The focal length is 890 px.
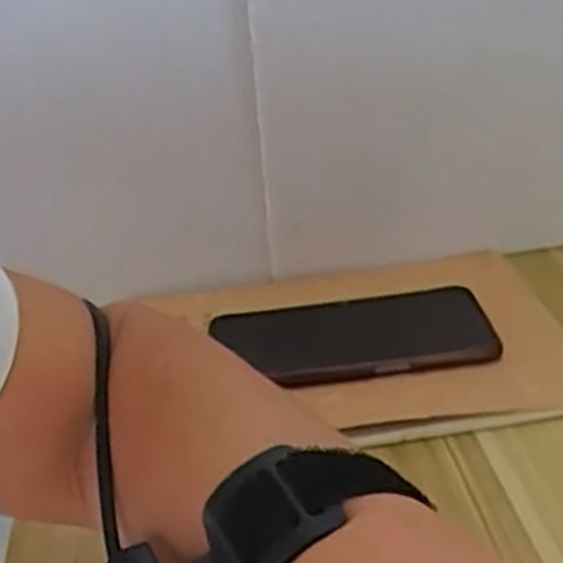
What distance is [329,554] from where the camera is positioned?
8.56 inches

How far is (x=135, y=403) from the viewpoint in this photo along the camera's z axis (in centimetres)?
30.2

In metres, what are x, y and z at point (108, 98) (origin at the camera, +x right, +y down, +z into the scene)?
(-0.125, -0.132, 0.652)

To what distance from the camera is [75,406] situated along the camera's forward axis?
0.311 m

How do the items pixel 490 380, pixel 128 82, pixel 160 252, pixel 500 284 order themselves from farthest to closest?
pixel 160 252
pixel 128 82
pixel 500 284
pixel 490 380

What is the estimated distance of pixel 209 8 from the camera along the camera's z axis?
54.3 centimetres

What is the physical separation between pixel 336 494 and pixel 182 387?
8.3cm

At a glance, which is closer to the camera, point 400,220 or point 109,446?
point 109,446

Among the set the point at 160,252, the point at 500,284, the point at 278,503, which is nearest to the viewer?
the point at 278,503

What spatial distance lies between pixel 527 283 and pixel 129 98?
0.303m

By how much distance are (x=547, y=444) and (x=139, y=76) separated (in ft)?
1.205

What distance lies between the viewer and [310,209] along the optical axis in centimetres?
69.1

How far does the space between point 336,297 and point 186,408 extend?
0.885ft

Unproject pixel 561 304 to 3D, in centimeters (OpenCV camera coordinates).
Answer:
(17.3, 1.5, 55.4)

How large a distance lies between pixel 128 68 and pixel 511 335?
1.044 feet

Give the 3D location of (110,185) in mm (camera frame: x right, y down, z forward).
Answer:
(-133, -75, 699)

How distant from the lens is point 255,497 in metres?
0.238

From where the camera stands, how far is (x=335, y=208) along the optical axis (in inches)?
26.54

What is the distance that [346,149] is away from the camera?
23.87 inches

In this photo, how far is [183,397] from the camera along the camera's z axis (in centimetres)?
29.6

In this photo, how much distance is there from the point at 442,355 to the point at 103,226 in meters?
0.335

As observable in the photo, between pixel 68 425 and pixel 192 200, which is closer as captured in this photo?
pixel 68 425

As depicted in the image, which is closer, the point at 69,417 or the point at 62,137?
the point at 69,417
